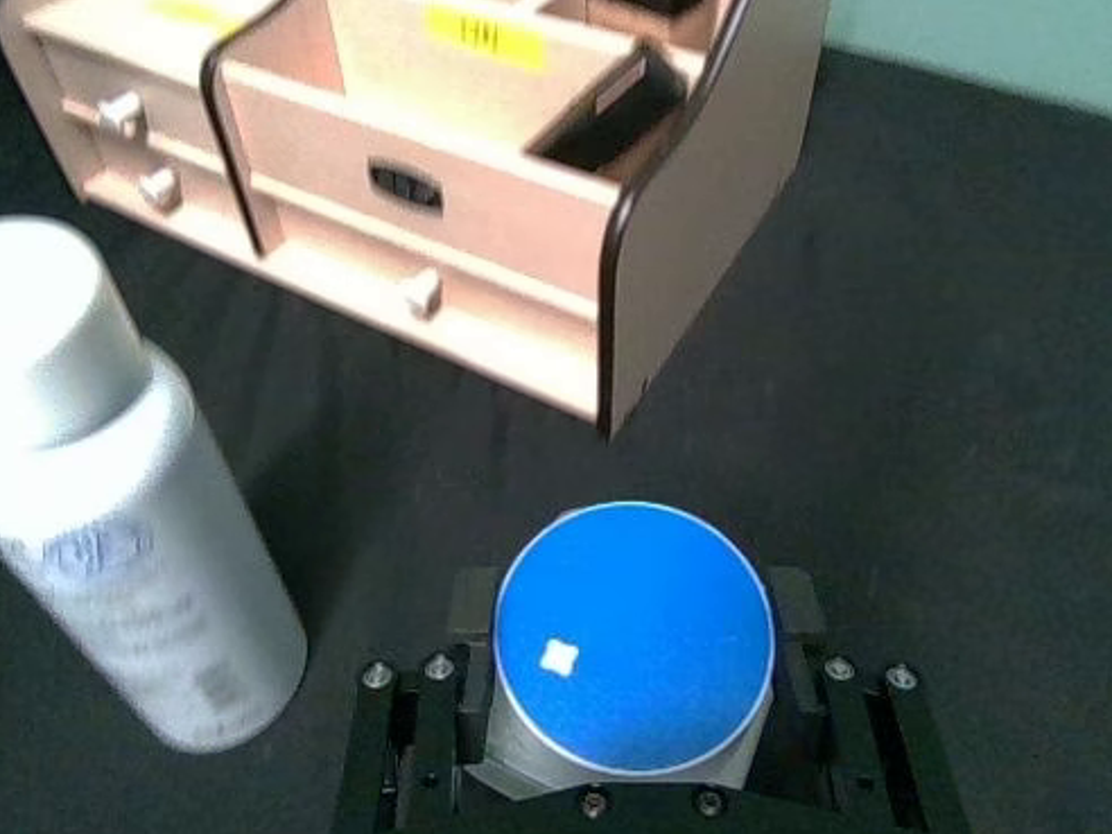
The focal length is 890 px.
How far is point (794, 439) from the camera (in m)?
0.31
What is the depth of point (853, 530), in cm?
28.1
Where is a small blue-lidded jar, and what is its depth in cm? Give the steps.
Position in the image: (631, 647)
Opposite edges: (491, 635), (774, 683)
Span in the image = √((774 − 491)² + (683 − 635)²) = 287 px
Actual span ≈ 4.7 cm
Distance from the camera = focal length × actual span ÷ span in the image = 890 × 4.7 ÷ 287 = 14.6 cm
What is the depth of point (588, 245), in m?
0.27
